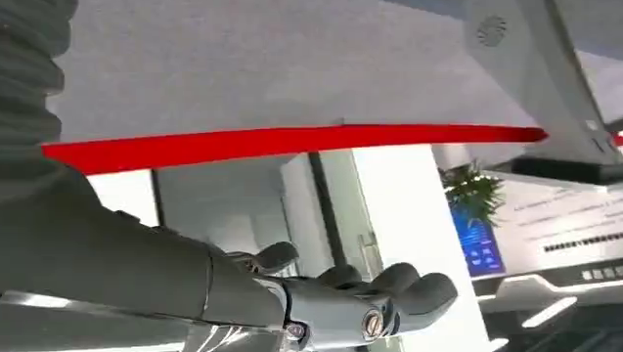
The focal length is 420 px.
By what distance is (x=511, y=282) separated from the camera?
7682 millimetres

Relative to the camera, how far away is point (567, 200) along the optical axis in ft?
22.122

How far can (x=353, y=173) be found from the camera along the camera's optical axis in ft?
10.268

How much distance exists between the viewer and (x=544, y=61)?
1078mm

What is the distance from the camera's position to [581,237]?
21.822ft

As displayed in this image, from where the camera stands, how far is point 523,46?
3.661ft

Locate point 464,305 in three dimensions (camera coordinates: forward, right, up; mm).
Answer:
(3521, 1300, -1104)

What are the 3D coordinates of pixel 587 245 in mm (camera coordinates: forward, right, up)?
(6591, 4536, -1156)

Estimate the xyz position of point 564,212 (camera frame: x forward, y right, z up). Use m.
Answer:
(6.809, 4.284, -0.624)

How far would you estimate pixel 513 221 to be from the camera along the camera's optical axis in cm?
754.5

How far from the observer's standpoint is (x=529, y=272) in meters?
7.413

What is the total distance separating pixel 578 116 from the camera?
1.049m
